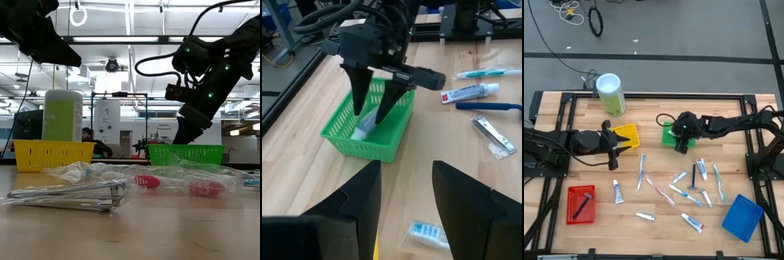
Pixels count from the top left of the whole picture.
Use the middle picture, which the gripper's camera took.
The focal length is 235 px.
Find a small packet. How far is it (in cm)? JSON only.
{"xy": [427, 232], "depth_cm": 26.4}
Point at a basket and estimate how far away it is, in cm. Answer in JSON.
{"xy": [369, 134], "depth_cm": 39.9}
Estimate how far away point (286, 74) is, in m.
2.416
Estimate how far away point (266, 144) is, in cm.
42.8
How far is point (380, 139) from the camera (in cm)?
38.8
